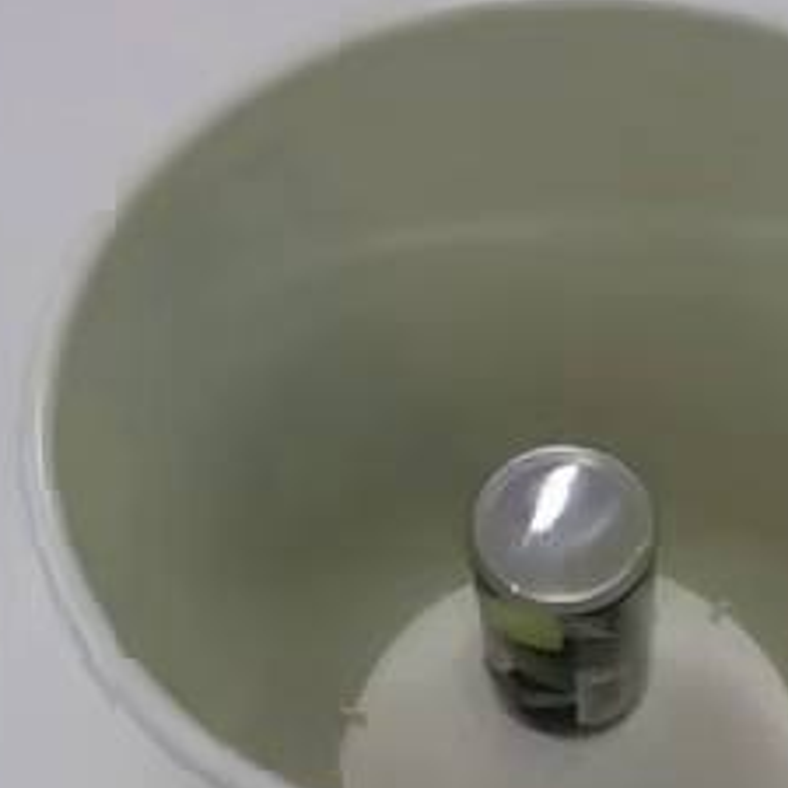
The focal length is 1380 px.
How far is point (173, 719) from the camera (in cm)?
21.8
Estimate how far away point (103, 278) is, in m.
0.281
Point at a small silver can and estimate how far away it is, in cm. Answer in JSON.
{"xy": [562, 562], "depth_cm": 35.5}
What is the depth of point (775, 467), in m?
0.399
